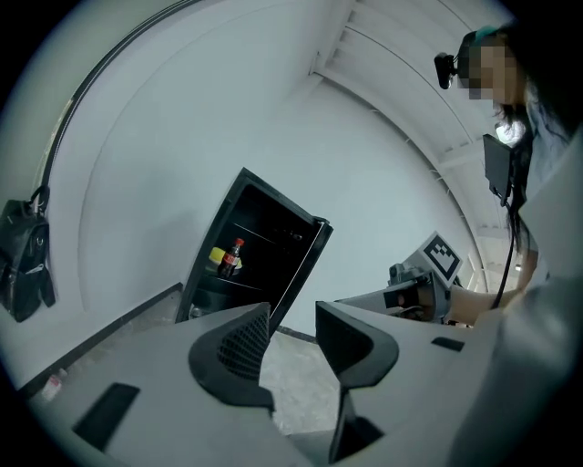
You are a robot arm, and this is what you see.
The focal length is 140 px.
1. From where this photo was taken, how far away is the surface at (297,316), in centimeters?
131.0 cm
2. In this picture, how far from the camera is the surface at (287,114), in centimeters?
106.4 cm
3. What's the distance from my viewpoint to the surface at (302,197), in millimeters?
1151 mm
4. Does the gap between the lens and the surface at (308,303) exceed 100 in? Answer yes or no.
no
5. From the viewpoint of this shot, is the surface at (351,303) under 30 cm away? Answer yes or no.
yes
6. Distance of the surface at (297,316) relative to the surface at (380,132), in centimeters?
231.9 cm
